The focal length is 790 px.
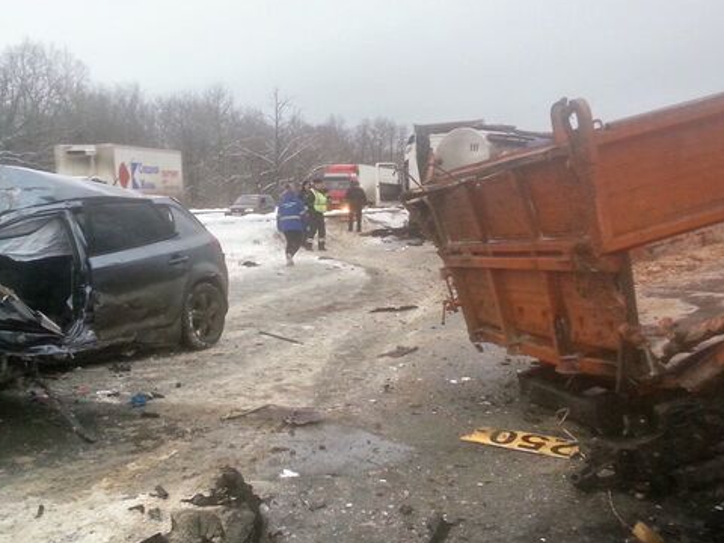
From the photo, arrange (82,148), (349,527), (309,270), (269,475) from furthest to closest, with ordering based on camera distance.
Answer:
1. (82,148)
2. (309,270)
3. (269,475)
4. (349,527)

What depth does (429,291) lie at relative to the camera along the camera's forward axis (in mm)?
13428

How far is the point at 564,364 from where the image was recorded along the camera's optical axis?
499cm

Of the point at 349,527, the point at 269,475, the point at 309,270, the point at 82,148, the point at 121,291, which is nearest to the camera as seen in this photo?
the point at 349,527

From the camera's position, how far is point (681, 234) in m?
4.38

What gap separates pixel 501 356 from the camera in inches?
305

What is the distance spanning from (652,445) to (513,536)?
88cm

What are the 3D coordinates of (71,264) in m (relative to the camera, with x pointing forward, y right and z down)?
(6.48, -2.41, -0.06)

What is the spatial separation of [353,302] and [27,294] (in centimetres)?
663

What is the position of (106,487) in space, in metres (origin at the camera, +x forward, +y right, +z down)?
(4.53, -1.48, 1.26)

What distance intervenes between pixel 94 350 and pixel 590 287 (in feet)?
14.3

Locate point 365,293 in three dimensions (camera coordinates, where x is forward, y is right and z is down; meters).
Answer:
(13.45, 0.06, 0.37)

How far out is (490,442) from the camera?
529 centimetres

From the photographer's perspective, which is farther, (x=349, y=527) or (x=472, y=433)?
(x=472, y=433)

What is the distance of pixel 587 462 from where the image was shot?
4.42 metres

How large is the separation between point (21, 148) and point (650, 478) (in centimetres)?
6484

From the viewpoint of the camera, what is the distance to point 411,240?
2324 centimetres

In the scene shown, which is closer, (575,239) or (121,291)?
(575,239)

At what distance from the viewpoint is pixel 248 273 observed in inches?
613

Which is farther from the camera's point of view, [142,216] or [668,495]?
[142,216]

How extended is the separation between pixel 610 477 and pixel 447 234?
241 centimetres

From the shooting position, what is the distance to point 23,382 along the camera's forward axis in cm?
635

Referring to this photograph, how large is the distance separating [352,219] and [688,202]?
22481 millimetres
